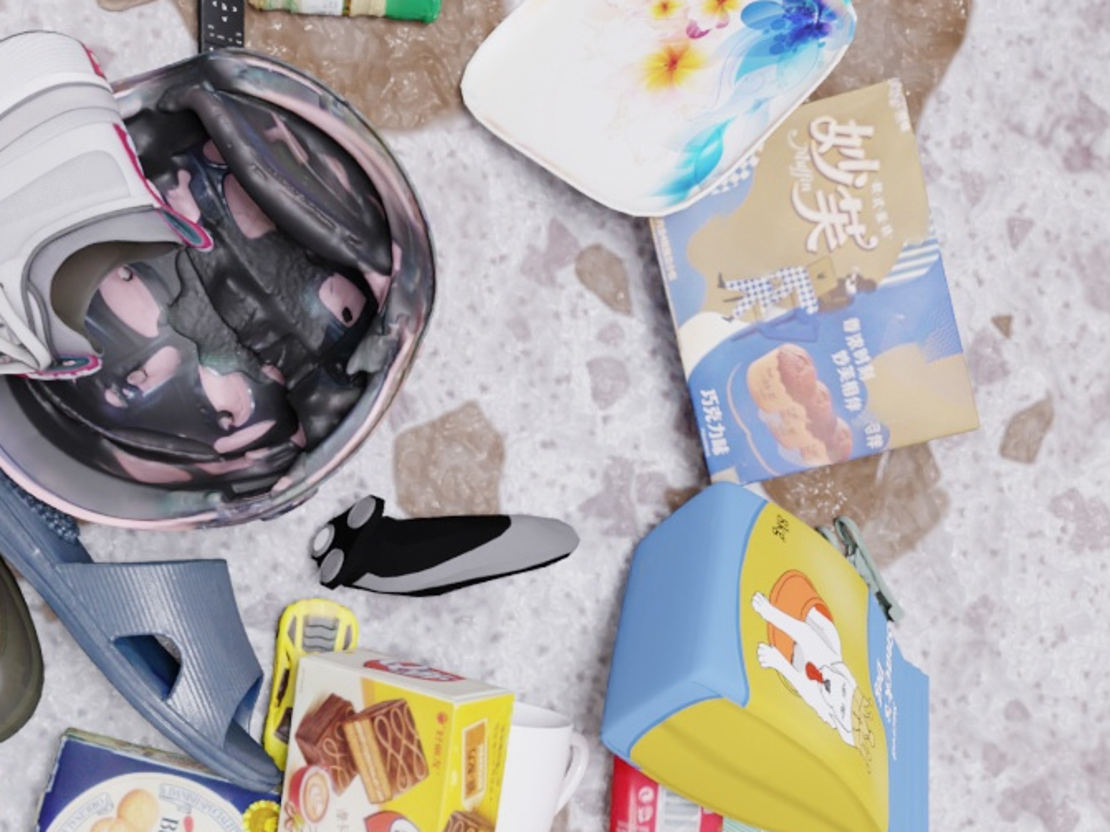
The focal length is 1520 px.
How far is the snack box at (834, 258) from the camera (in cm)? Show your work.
Opposite edges: (798, 108), (877, 453)
Real size ~ 20.7 cm
Size in the image = sqrt((877 - 798)**2 + (453 - 108)**2) = 354 px
Depth = focal length * real size / size in the image = 1520 * 20.7 / 354 = 88.9 cm
